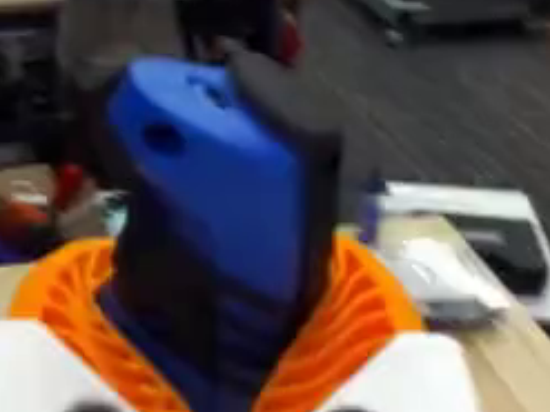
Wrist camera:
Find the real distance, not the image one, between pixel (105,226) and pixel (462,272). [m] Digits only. 0.53
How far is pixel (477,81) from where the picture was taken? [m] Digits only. 3.74
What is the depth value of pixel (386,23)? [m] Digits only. 4.26
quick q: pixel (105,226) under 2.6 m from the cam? yes
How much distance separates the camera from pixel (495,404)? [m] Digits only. 0.87
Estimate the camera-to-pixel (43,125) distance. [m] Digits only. 2.77
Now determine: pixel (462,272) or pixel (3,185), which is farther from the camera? pixel (3,185)
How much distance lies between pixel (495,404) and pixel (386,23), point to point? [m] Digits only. 3.60
